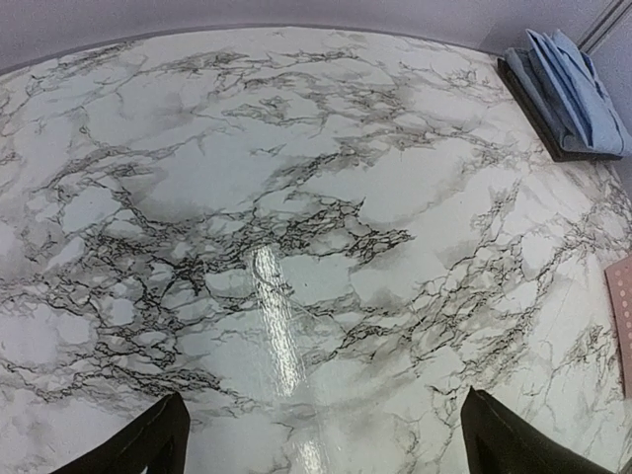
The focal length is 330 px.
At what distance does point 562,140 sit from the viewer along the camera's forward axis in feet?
1.30

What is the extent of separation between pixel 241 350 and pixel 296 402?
5.6 centimetres

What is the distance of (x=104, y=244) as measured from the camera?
0.23 m

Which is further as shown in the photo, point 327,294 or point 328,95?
point 328,95

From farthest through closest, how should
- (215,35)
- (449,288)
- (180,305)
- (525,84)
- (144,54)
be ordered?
1. (525,84)
2. (215,35)
3. (144,54)
4. (449,288)
5. (180,305)

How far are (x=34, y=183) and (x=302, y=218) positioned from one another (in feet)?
0.87

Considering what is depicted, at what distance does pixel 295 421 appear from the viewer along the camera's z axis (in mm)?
218

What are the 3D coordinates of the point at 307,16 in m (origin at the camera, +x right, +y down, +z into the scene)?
(-0.021, -0.322, 0.398)

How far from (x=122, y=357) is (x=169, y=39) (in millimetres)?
362

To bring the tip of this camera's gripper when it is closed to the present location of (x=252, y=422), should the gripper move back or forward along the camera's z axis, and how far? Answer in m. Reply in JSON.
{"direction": "forward", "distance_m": 0.118}

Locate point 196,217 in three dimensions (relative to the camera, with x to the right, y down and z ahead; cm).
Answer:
(-10.3, -2.1, 25.8)

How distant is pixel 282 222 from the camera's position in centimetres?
27.4

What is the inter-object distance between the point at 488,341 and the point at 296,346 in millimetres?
178

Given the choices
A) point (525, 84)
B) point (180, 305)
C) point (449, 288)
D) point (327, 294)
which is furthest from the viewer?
point (525, 84)

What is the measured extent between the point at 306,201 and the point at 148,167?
146 mm

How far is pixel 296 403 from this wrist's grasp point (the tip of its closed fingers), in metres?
0.15

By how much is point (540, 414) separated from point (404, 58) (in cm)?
47.0

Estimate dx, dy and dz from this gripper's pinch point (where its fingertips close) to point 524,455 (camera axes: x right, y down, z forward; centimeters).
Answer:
(4.5, -0.4, -3.7)

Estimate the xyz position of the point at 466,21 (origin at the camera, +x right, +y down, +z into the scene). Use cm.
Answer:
(24.7, -38.1, 44.7)

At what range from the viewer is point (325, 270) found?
0.875 feet

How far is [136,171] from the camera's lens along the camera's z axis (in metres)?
0.26

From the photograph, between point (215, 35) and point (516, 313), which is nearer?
point (516, 313)

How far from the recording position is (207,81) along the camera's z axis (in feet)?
1.03

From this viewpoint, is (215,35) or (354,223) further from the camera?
(215,35)

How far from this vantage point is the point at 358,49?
392 millimetres

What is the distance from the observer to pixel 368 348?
0.822 ft

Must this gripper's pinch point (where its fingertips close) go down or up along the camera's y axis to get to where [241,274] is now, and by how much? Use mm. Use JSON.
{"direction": "up", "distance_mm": 30}
